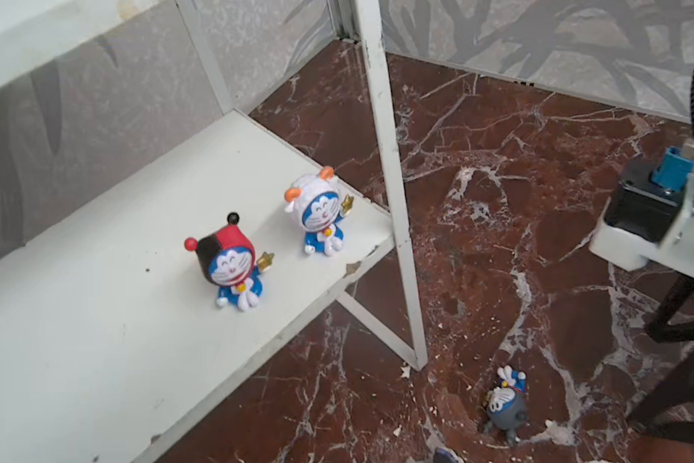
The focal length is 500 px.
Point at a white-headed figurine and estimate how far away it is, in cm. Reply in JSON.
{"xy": [317, 206], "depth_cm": 27.8}
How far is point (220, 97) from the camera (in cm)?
40.4
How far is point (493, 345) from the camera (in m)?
0.44
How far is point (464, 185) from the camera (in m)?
0.56
